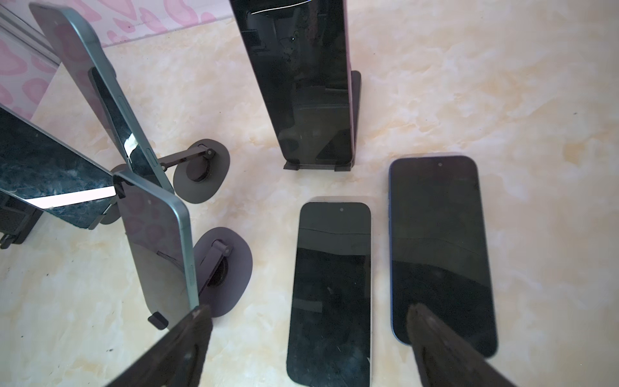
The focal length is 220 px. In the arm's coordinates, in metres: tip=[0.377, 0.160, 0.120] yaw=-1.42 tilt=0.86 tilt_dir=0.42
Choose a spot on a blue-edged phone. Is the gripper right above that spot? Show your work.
Blue-edged phone: at (67, 30)
Where the gripper would land: (340, 298)
Gap right in the picture ≈ -0.137 m
Gap up in the picture ≈ 0.151 m
Picture right, in the arm's axes = (cos(yaw), sin(yaw)) = (cos(-1.42), sin(-1.42)) = (0.150, -0.989)
Picture up, in the arm's axes = (-sin(yaw), cos(yaw)) = (0.989, 0.150)
Move = gap right × picture right + gap up × picture up = -0.137 × (0.150, -0.989) + 0.151 × (0.989, 0.150) = (0.129, 0.158) m
New position = tip + move = (0.377, 0.160) + (0.129, 0.158) = (0.506, 0.318) m
Distance to move = √(0.129² + 0.158²) = 0.204 m
Lined up (within 0.02 m)? 0.204 ≥ 0.02, so no
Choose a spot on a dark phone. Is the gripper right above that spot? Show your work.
Dark phone: at (439, 250)
Where the gripper would land: (340, 298)
Gap right in the picture ≈ 0.083 m
Gap up in the picture ≈ 0.034 m
Picture right, in the arm's axes = (cos(yaw), sin(yaw)) = (cos(-1.42), sin(-1.42)) = (0.150, -0.989)
Picture up, in the arm's axes = (-sin(yaw), cos(yaw)) = (0.989, 0.150)
Move = gap right × picture right + gap up × picture up = 0.083 × (0.150, -0.989) + 0.034 × (0.989, 0.150) = (0.046, -0.077) m
New position = tip + move = (0.377, 0.160) + (0.046, -0.077) = (0.423, 0.083) m
Distance to move = √(0.046² + (-0.077)²) = 0.090 m
Lined up (within 0.02 m)? 0.090 ≥ 0.02, so no
